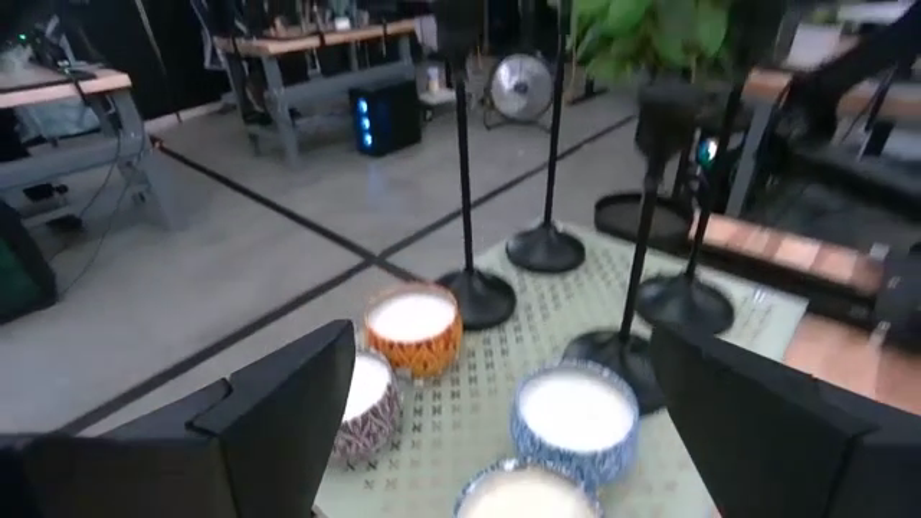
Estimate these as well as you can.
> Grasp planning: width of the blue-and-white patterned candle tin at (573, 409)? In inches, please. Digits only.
2.5
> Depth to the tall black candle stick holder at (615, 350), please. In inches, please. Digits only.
11.4
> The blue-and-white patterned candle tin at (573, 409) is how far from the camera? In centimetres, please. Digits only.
24.3
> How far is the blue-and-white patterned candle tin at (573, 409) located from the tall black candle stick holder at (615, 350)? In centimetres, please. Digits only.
6.4
